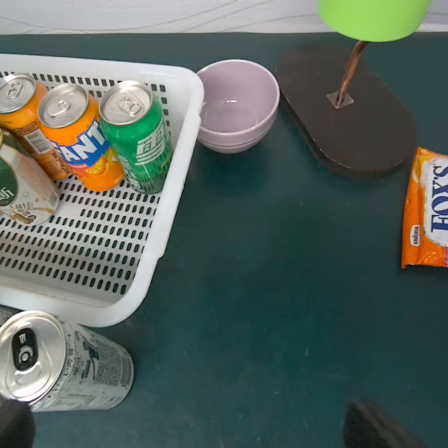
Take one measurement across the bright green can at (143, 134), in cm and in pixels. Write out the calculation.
Physical span ≈ 6.0 cm
Edges: (113, 150), (165, 124)
Span in pixels = √((165 - 113)² + (150 - 124)²) = 58 px
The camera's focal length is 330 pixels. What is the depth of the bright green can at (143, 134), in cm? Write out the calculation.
Distance from the camera = focal length × physical span / span in pixels = 330 × 6.0 / 58 = 34.1 cm
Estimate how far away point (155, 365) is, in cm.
33.3
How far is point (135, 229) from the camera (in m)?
0.400
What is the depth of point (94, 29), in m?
0.597
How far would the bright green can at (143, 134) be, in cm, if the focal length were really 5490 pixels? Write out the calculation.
Distance from the camera = focal length × physical span / span in pixels = 5490 × 6.0 / 58 = 567.9 cm
